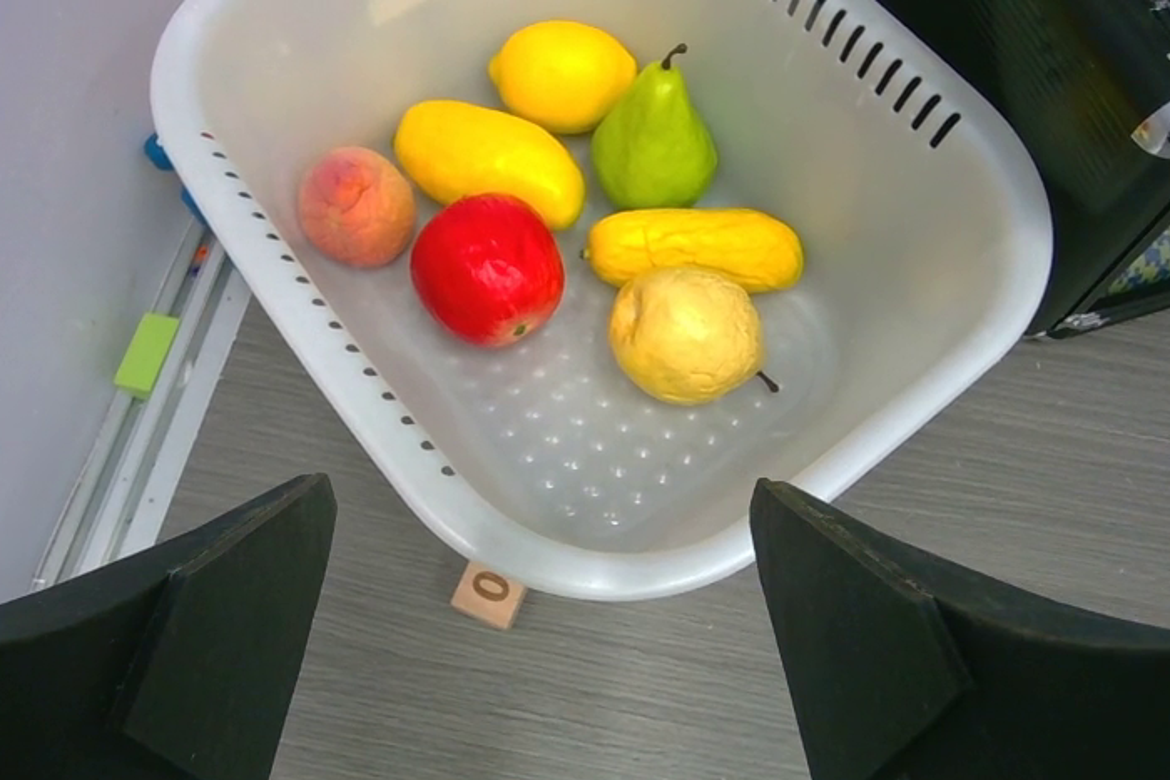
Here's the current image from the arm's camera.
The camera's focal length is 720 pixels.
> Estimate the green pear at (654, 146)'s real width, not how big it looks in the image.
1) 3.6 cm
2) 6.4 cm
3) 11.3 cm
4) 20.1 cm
2)
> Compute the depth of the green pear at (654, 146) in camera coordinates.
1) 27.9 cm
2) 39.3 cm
2)
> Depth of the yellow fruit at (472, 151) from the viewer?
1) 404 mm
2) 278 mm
1)
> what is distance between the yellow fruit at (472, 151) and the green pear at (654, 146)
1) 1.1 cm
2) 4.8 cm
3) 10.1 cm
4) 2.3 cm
3)
